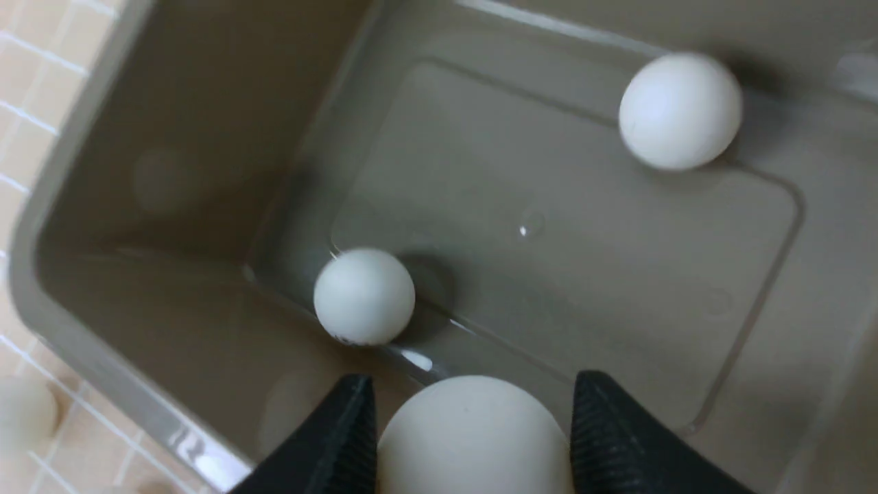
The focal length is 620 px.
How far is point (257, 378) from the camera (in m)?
0.220
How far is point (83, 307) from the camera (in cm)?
21.8
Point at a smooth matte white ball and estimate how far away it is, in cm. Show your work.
Position in the image: (29, 405)
Edge pixels: (29, 380), (29, 449)
Size in the image = 449 - 380 = 69 px
True size ≈ 3.5 cm
Depth = focal length · true size / size in the image = 620 · 3.5 / 69 = 31.4 cm
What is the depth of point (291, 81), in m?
0.288
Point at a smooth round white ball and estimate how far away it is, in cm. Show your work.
Position in the image: (681, 110)
Edge pixels: (681, 53), (681, 169)
Size in the image = 169 - 53 = 116 px
True size ≈ 3.9 cm
Depth = focal length · true size / size in the image = 620 · 3.9 / 116 = 20.8 cm
